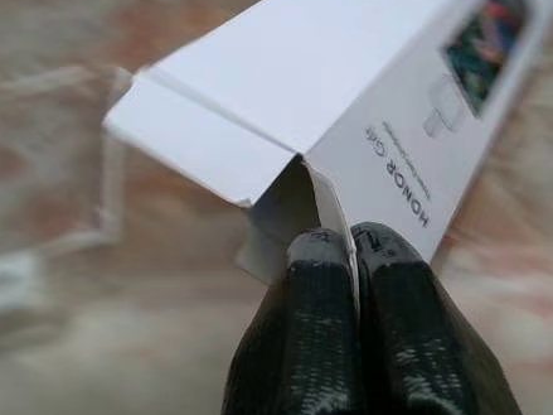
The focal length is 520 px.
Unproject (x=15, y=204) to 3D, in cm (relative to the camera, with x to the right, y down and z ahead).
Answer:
(-13.4, -0.1, 27.1)

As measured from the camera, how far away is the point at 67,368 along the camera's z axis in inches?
7.25

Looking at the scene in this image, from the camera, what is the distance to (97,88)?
36.4 centimetres

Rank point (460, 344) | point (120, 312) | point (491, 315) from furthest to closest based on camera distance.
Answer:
point (120, 312)
point (491, 315)
point (460, 344)

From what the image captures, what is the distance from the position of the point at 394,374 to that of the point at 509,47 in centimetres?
24.2

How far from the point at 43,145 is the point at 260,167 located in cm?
23.9

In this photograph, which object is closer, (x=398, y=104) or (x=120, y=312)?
(x=398, y=104)

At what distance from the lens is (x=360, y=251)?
8.2 cm

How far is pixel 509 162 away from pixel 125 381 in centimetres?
17.4

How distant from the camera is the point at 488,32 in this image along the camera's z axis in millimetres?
231

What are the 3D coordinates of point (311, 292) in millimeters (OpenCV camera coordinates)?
(5, 11, 67)

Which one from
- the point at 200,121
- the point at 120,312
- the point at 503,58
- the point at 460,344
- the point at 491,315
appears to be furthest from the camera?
the point at 503,58

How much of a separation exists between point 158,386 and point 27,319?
2.73 inches

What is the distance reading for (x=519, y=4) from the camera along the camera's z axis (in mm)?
265

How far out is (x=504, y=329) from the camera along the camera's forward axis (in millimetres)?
159

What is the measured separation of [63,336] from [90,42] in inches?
12.84

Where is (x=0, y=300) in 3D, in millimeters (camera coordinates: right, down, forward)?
(-113, 38, 215)

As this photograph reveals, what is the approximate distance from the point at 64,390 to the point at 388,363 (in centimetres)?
15.0

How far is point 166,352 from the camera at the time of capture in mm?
180

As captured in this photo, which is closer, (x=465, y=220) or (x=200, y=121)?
(x=200, y=121)

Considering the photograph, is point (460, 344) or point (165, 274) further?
point (165, 274)

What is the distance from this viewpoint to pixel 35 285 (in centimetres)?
21.8

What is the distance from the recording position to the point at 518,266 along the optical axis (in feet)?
0.575
